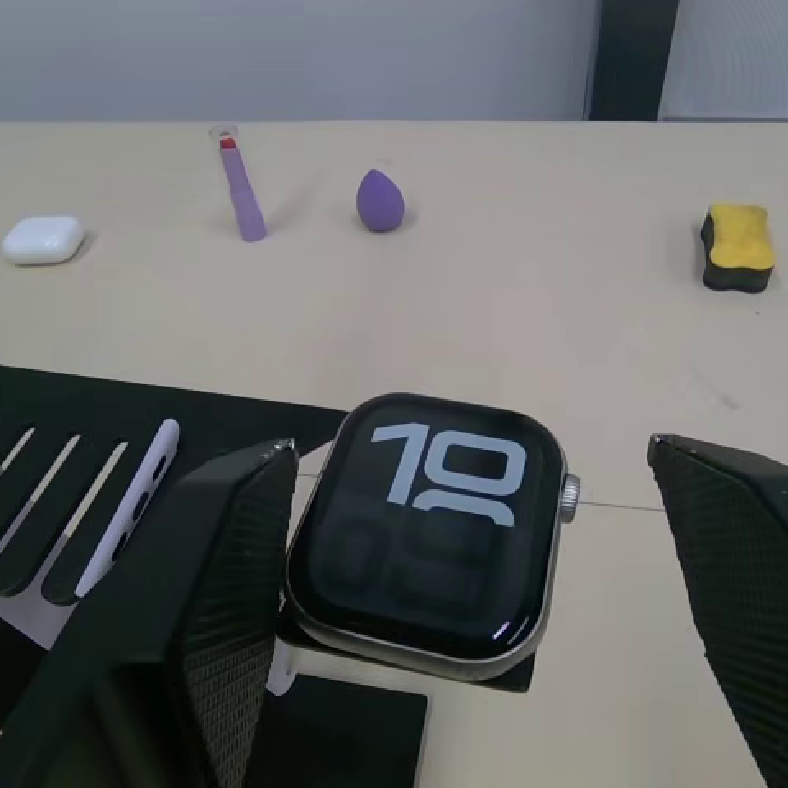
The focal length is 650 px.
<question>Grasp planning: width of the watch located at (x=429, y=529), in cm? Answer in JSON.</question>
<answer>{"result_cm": 3.7}</answer>
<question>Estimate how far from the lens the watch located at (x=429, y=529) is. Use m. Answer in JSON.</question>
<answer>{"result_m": 0.093}</answer>
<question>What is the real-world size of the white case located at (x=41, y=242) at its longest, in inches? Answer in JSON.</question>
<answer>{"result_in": 2.5}</answer>
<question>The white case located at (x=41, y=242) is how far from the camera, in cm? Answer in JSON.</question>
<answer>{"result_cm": 48.5}</answer>
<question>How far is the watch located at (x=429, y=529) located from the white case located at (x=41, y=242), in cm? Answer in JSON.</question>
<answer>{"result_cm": 50.0}</answer>
